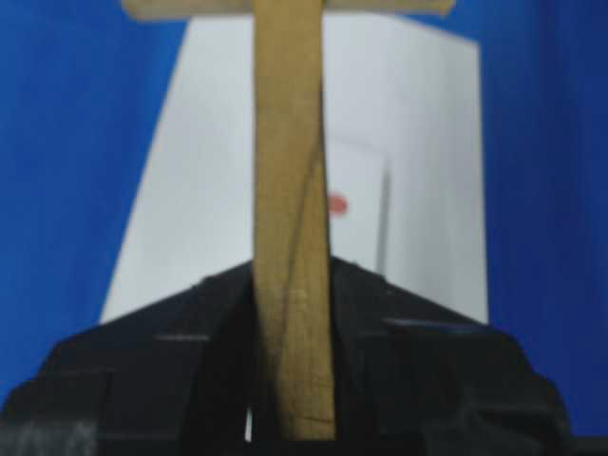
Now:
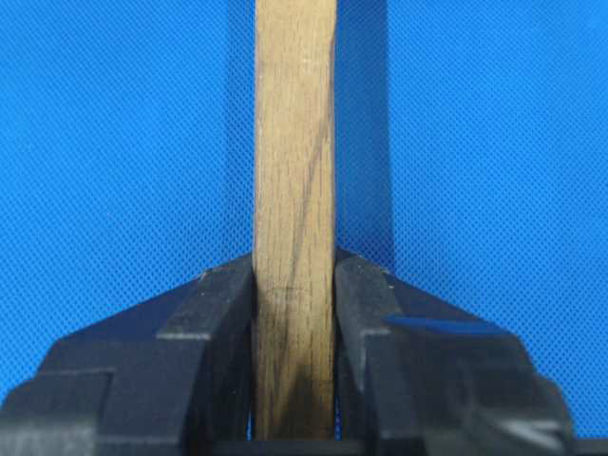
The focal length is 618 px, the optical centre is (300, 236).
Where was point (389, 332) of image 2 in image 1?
on the gripper
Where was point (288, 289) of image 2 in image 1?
moved
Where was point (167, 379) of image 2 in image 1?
on the gripper
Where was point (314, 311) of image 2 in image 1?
moved
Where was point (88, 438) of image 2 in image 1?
on the gripper
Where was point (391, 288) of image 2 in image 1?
on the gripper
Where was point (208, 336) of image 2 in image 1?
on the gripper
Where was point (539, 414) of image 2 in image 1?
on the gripper
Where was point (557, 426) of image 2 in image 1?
on the gripper
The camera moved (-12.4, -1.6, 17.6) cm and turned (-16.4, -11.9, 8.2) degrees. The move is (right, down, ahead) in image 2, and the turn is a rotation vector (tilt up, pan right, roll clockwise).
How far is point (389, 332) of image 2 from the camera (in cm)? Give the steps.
Match in image 1: it moves with the camera, so can't triangulate
Depth: about 8.9 cm
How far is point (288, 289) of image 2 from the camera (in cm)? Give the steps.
Match in image 1: it moved, so can't triangulate
Depth: about 12.6 cm
